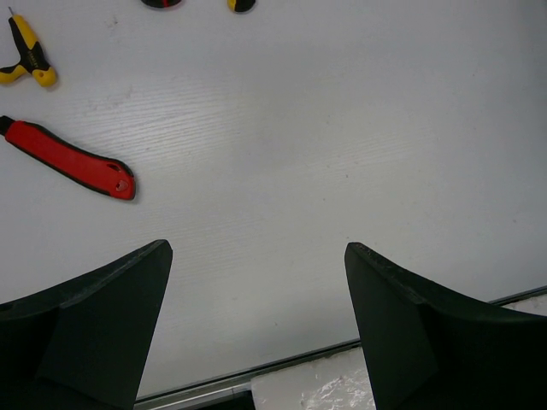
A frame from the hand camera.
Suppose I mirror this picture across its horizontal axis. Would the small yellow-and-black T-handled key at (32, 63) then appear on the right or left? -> left
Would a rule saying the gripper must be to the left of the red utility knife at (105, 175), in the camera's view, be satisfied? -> no
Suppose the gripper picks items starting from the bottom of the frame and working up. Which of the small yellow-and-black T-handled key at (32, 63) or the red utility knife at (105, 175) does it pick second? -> the small yellow-and-black T-handled key
